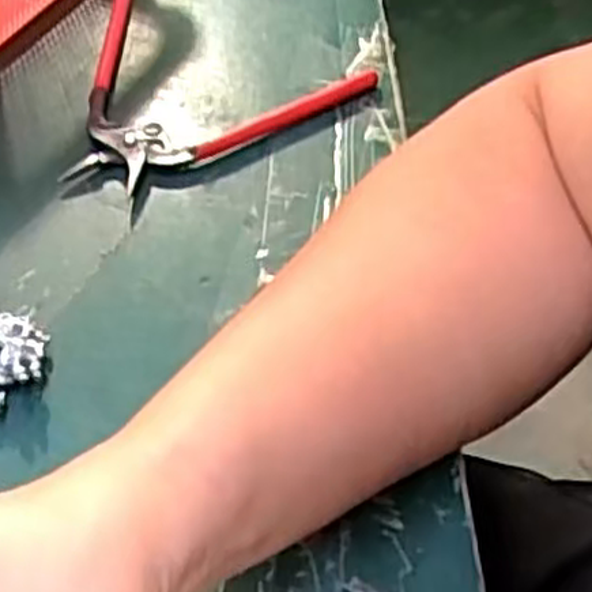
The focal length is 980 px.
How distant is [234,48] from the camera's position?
0.480 metres

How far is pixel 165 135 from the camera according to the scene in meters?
0.437

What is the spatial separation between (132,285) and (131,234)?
2.7cm

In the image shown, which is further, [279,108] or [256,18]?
[256,18]

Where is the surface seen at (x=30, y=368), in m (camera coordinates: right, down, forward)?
(-0.092, 0.025, 0.334)

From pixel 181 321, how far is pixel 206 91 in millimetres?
140

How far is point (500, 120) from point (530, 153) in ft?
0.064

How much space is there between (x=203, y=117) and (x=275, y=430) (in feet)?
0.767

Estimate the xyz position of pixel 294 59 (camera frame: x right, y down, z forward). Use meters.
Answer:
(-0.001, -0.116, 0.476)

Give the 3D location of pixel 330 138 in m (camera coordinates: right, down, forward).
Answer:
(0.015, -0.071, 0.439)

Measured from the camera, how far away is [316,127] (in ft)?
1.452

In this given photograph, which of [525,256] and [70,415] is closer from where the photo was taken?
[525,256]

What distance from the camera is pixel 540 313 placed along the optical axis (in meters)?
0.303

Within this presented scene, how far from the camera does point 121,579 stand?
0.213 m

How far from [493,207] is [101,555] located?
0.162 meters

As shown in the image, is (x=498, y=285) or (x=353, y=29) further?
(x=353, y=29)

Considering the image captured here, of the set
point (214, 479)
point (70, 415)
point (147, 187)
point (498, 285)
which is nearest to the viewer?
point (214, 479)

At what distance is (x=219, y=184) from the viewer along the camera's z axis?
41.8cm

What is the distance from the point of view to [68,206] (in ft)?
1.339

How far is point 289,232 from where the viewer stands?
398 mm

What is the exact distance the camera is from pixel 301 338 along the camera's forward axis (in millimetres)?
274

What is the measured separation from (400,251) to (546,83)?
0.083m

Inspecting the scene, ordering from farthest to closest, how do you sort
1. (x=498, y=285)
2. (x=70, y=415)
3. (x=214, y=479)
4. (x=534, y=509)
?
(x=534, y=509) → (x=70, y=415) → (x=498, y=285) → (x=214, y=479)
